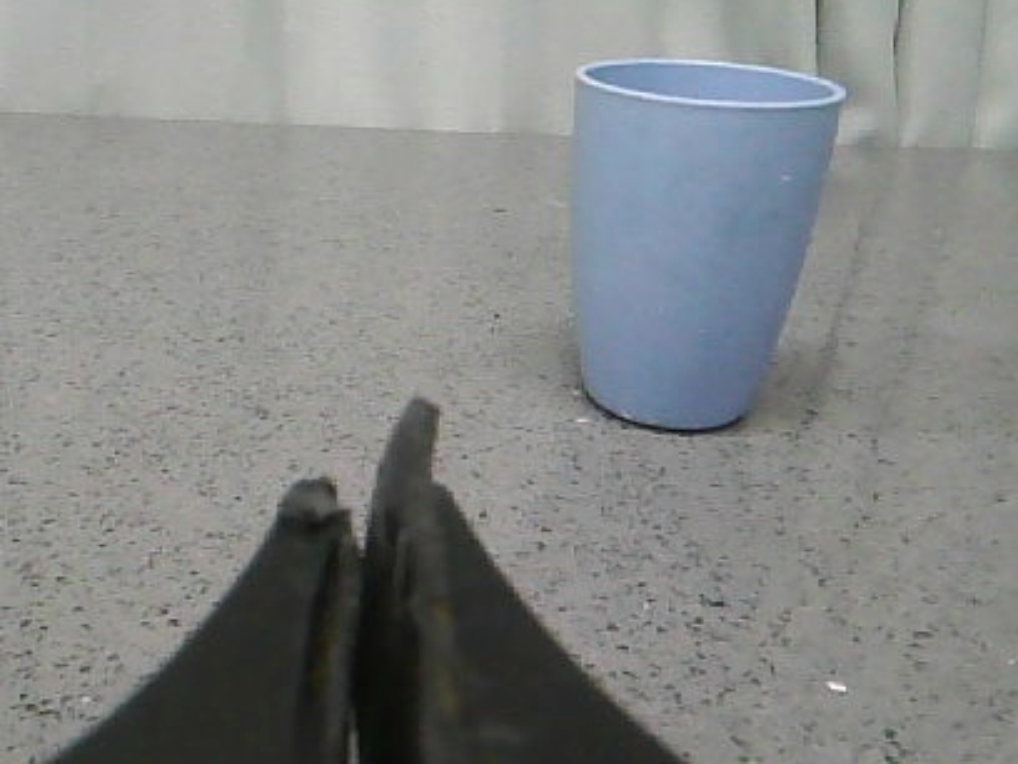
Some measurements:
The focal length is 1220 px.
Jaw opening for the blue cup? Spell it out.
Seven centimetres

